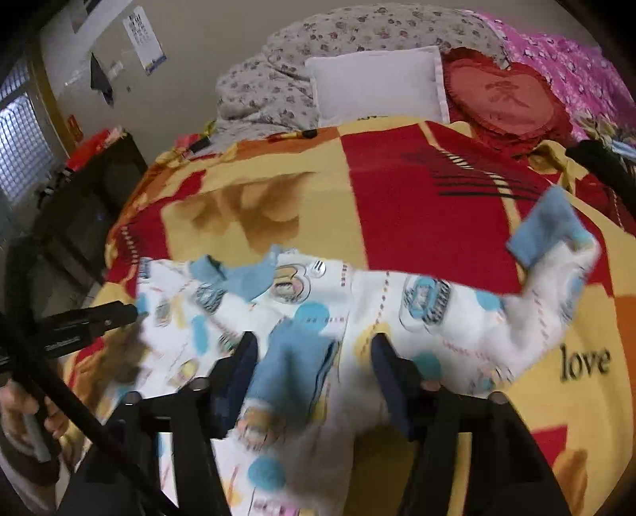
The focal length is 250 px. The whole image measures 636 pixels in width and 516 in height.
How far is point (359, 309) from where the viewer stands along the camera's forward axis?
0.167 m

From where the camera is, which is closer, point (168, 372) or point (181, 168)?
point (168, 372)

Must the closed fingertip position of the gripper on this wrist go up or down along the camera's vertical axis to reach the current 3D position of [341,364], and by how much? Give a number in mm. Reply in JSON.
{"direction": "down", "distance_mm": 23}

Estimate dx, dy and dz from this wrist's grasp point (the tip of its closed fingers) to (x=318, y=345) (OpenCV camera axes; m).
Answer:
(0.002, 0.012, 0.032)

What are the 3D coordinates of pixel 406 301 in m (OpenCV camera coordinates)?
(0.062, 0.019, 0.154)

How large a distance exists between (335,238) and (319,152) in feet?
0.692

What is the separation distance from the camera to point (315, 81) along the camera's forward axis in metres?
0.542

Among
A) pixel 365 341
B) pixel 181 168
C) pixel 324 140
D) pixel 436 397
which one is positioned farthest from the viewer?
pixel 181 168

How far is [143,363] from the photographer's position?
188 millimetres

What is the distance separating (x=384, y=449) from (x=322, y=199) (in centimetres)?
19.1

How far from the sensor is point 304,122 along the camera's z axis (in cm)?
63.5

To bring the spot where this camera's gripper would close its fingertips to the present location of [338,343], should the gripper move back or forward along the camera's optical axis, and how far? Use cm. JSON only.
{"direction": "forward", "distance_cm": 3.0}

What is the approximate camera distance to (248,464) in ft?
0.397

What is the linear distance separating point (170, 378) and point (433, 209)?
261mm

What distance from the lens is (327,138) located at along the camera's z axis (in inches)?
13.76

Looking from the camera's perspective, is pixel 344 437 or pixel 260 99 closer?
pixel 344 437

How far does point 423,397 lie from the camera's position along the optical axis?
6.9cm

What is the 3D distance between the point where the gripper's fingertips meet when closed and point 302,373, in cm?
3.9

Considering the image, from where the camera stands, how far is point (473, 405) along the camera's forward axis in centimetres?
6.4

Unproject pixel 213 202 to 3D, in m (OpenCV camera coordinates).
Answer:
(-0.107, -0.077, 0.239)

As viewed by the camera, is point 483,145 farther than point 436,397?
Yes

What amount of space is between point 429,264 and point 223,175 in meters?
0.352

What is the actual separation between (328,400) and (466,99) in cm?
74.9

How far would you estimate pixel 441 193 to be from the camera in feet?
0.541

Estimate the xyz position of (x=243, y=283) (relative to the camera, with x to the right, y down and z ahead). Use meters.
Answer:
(-0.061, 0.009, 0.209)

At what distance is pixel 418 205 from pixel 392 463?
0.594 feet

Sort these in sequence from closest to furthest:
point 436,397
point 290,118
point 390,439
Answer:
point 436,397 → point 390,439 → point 290,118
